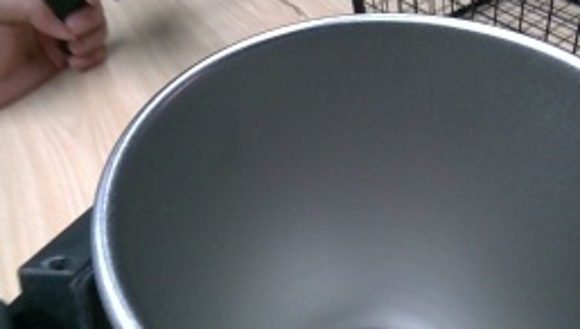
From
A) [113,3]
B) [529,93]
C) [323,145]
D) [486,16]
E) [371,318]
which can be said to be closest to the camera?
[529,93]

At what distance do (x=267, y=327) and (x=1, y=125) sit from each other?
34.4 centimetres

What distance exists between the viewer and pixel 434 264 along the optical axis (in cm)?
11.9

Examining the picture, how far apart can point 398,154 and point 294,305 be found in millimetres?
45

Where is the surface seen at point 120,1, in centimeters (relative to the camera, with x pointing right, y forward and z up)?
(-16.6, 49.9, 16.3)

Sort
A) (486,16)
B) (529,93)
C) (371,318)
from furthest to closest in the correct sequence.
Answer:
(486,16) → (371,318) → (529,93)

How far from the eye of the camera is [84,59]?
1.322ft

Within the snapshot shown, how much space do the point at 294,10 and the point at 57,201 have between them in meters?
0.234

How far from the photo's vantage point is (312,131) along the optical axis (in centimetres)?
10.6

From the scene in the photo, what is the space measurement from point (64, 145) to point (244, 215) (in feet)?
0.929

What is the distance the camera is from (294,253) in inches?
4.60

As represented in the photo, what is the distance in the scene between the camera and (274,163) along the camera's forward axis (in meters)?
0.105

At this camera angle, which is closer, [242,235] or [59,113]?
[242,235]

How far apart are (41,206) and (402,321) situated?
0.824 feet

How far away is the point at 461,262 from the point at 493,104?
0.040m

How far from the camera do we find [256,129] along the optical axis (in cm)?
9.9

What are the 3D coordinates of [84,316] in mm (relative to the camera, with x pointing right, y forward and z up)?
(-27, 67, -20)

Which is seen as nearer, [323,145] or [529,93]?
[529,93]

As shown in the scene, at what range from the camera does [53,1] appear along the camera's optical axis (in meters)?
0.367

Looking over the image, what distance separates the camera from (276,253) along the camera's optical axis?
0.113m

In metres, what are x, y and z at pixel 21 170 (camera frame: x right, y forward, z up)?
(-0.175, 0.335, -0.004)

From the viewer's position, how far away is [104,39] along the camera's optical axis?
40.9 cm
